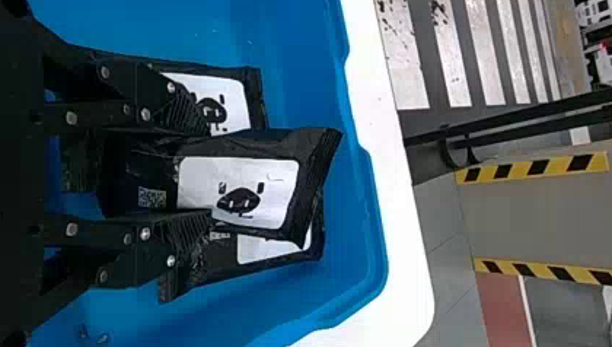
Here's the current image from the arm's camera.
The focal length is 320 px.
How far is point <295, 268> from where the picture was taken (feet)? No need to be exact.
1 foot.
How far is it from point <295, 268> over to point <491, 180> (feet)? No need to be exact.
7 feet.
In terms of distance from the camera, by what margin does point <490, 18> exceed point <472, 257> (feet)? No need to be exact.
3 feet.
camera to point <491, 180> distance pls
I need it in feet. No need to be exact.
6 feet.
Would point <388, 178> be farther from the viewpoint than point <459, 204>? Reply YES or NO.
NO.
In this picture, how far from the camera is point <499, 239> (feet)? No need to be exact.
6 feet.
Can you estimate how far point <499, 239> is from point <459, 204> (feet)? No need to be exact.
1 foot.
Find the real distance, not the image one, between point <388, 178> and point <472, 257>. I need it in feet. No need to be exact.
7 feet.
